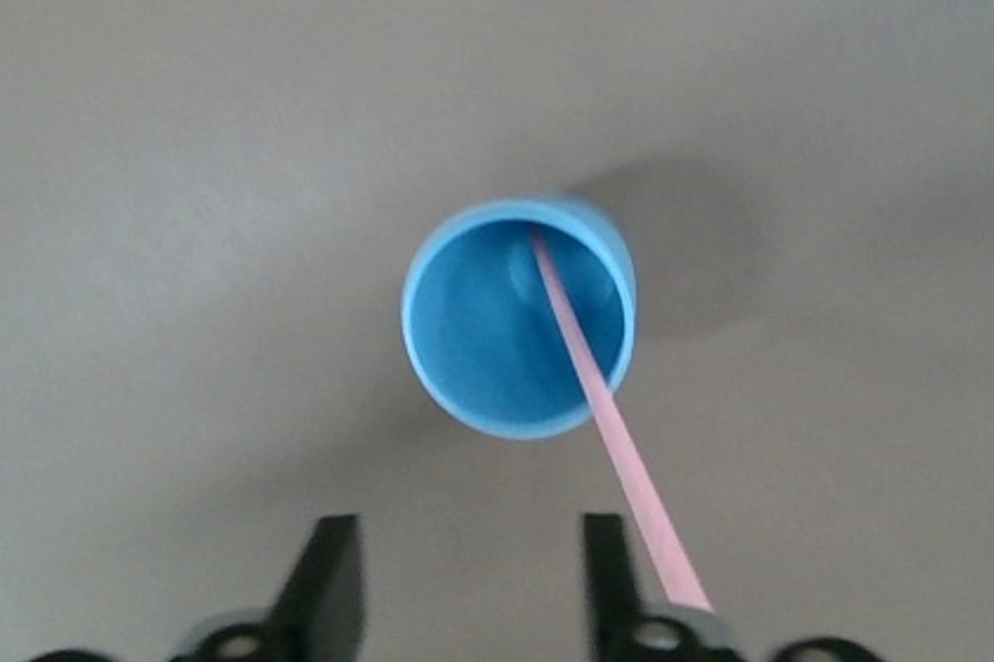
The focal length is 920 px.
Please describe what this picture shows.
The picture shows a blue cup on a plain grey surface with a thin pink stick-like object resting in it, and the black fingers of a gripper at the bottom edge.

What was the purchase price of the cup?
The price of the cup cannot be determined from the photo.

How far in the gripper's pointing direction does the cup at pixel (519, 321) lie beyond the fingertips? Round it.
21 centimetres

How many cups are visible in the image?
There is one cup visible.

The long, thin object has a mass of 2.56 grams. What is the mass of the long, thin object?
The mass of the long, thin object is 2.56 grams.

